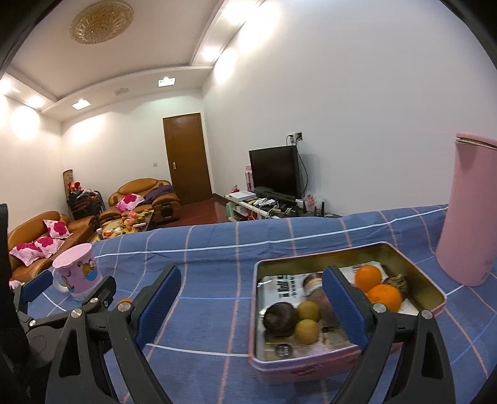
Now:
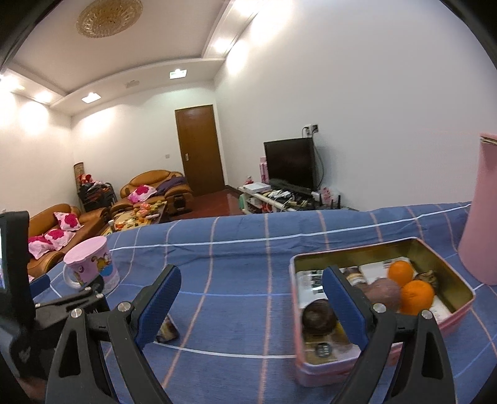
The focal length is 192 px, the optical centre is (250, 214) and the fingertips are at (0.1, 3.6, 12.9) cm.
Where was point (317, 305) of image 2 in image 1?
[276, 308]
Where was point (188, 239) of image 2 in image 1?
[165, 246]
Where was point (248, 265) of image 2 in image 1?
[219, 270]
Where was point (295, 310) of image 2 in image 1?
[252, 313]
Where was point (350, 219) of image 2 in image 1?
[318, 226]
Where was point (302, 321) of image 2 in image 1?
[262, 323]
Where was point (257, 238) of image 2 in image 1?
[228, 245]
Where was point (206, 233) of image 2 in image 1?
[181, 240]
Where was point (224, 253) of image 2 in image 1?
[197, 259]
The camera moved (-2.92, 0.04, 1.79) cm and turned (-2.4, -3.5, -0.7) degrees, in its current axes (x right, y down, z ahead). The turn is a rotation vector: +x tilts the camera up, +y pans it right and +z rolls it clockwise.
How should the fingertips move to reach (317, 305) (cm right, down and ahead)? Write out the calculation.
Same point in image 1: (276, 308)
Lens distortion: too large to triangulate
Depth by eye ≈ 16.8 cm
Right of the camera ≈ 6.7 cm
Down from the camera ≈ 9.2 cm
From the fingertips = (right, down, depth) - fingertips = (6.7, 9.2, 16.8) - (0.1, 3.6, 12.9) = (6.6, 5.6, 3.9) cm
Between the fingers? no
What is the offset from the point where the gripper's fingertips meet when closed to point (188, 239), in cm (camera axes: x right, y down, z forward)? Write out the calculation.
Same point in image 1: (165, 246)
Lens distortion: small
Corrected for the turn = (165, 246) rotated by (2.4, 3.5, 0.7) degrees = (179, 236)
Disparity in x = 179 - 188 = -9 px, too small to triangulate
Depth by eye ≈ 31.7 cm
Right of the camera ≈ -10.7 cm
Down from the camera ≈ 4.3 cm
From the fingertips = (right, down, depth) - fingertips = (-10.7, 4.3, 31.7) - (0.1, 3.6, 12.9) = (-10.8, 0.7, 18.8) cm
Between the fingers? no
